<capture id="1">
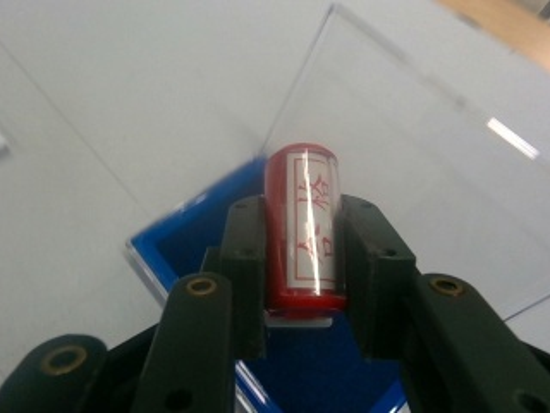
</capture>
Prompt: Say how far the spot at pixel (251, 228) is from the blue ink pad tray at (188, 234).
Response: around 9.9cm

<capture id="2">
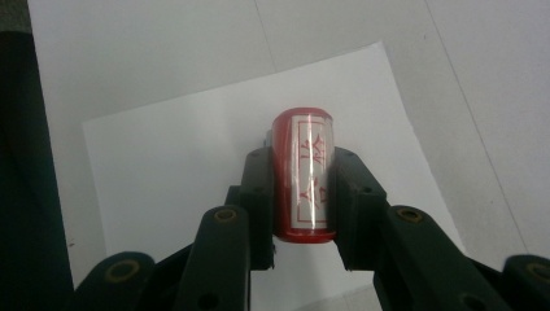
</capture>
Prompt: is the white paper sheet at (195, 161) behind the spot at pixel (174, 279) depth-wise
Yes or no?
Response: yes

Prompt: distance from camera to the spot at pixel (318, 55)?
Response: around 14.3cm

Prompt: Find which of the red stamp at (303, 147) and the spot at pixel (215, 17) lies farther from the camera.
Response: the spot at pixel (215, 17)

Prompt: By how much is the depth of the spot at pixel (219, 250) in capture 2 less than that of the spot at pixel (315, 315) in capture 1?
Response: 3.3cm

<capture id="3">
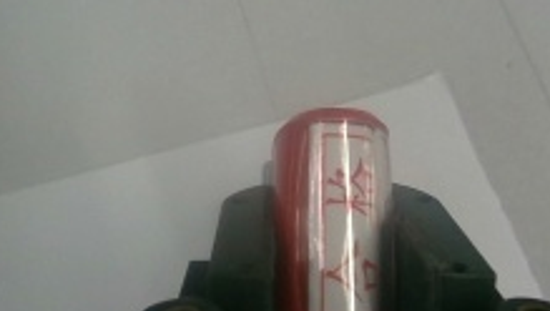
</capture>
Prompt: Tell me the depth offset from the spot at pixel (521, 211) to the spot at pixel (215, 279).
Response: around -9.4cm

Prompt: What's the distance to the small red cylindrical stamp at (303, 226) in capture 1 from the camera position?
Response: around 9.4cm

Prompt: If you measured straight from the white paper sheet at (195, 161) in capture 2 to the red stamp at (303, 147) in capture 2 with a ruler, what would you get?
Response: around 5.7cm

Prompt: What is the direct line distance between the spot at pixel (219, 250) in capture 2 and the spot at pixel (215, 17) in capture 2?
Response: around 12.3cm

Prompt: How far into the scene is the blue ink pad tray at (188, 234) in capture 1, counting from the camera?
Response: around 18.1cm

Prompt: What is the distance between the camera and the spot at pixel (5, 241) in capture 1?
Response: around 18.5cm

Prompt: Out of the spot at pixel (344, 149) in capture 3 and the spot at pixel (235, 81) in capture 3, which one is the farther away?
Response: the spot at pixel (235, 81) in capture 3

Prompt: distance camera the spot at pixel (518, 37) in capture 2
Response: around 15.4cm

